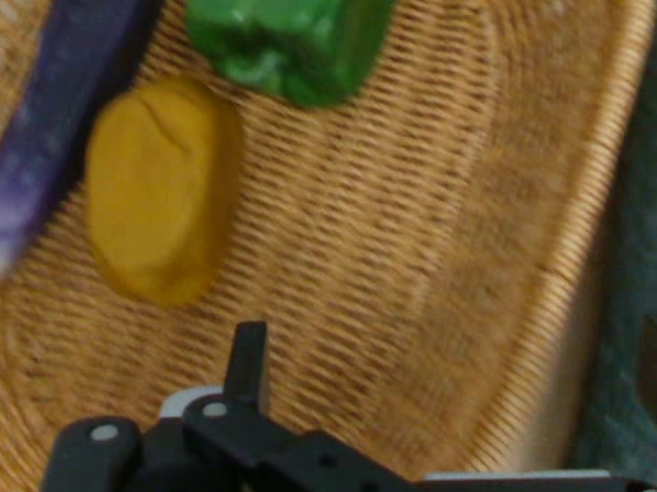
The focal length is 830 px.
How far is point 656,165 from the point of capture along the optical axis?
0.304 m

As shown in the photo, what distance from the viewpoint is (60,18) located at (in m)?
0.333

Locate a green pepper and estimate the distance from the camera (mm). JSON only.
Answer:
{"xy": [293, 0], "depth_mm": 295}

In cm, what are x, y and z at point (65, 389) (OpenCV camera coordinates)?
(-10.7, 5.8, 34.1)

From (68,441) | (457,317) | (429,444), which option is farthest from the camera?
(457,317)

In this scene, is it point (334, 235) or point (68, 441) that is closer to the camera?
point (68, 441)

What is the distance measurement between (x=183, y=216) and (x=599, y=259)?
163 millimetres

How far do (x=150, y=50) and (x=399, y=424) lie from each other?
0.626 ft

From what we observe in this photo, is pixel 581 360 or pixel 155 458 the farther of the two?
pixel 581 360

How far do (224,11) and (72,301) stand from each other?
137mm

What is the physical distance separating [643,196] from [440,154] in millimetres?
79

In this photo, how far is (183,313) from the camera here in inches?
13.46

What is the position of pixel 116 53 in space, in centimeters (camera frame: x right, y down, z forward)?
(-8.4, -7.7, 33.4)

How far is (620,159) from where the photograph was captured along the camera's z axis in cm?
31.4

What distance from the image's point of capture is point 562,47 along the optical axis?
314 mm

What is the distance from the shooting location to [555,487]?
0.381 ft

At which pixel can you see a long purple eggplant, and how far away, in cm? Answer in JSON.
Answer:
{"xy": [65, 82], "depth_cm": 33.0}

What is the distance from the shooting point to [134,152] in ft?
0.992

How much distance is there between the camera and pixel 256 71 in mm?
323
